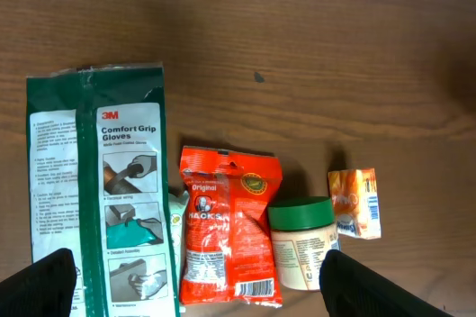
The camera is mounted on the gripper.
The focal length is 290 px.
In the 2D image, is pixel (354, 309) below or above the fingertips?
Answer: In the 2D image, pixel (354, 309) is below the fingertips.
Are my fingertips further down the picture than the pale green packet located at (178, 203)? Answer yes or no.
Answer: Yes.
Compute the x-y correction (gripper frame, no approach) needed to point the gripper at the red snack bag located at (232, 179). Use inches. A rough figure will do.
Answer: Go 2 inches to the right and 3 inches down.
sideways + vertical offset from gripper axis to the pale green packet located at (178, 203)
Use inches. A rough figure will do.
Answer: Left: 1 inch / down: 4 inches.
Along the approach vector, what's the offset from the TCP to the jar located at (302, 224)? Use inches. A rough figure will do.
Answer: 6 inches.
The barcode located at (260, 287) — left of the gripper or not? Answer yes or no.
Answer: No.
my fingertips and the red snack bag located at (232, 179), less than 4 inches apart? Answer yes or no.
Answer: No.
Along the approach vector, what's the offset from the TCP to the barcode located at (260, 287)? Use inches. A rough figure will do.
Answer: 6 inches.
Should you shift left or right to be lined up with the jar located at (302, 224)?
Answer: Right.
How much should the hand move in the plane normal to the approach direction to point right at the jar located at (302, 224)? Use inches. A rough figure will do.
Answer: Aligning the claw with the jar located at (302, 224) in gripper coordinates takes 4 inches to the right and 4 inches down.
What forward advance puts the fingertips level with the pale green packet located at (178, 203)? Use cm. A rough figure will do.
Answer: 17 centimetres.
